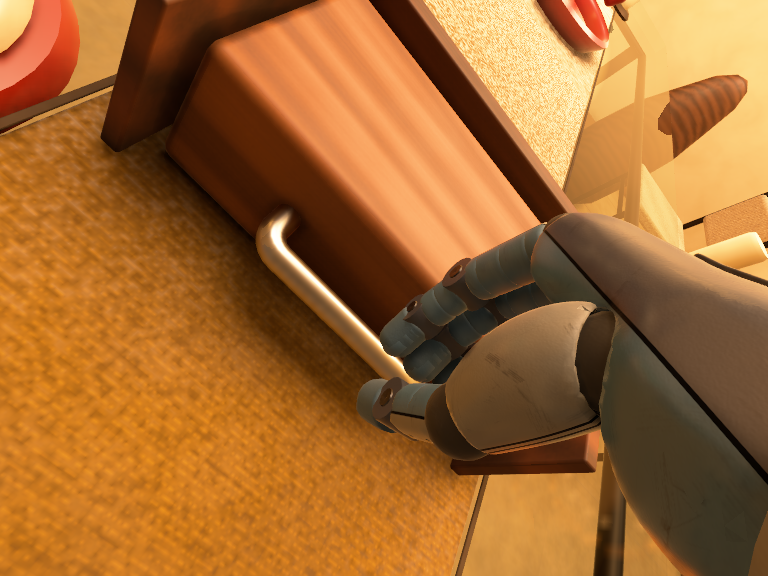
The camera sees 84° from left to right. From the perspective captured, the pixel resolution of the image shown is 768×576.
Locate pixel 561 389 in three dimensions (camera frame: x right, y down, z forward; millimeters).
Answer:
(31, 18, 75)

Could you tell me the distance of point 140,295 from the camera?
0.222 metres

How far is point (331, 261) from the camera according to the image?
25.3 centimetres

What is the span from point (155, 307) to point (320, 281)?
0.087 m

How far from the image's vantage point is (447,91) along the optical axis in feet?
1.052

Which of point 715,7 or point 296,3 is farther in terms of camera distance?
point 715,7

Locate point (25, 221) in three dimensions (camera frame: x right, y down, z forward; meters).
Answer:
(-0.168, -0.031, 0.201)

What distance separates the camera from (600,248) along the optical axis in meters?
0.089

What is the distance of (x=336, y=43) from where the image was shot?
24.9 cm

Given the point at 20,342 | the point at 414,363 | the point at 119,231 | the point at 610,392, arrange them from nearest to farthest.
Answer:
the point at 610,392, the point at 414,363, the point at 20,342, the point at 119,231

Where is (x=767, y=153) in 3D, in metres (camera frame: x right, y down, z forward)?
(2.625, -0.921, 2.938)

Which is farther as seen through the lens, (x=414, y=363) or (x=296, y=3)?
(x=296, y=3)

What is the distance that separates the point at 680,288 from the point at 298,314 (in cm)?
23.5

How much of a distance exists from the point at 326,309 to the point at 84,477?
129 mm

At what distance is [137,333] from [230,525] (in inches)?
4.19

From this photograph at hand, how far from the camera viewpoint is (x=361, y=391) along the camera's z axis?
143 millimetres

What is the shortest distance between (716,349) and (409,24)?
313 millimetres

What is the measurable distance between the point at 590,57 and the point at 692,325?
117.8 cm

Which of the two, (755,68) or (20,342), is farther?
(755,68)

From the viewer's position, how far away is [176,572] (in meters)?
0.194

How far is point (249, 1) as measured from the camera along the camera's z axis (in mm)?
215

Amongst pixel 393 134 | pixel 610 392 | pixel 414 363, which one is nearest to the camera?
pixel 610 392

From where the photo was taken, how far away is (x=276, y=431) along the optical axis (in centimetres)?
24.4
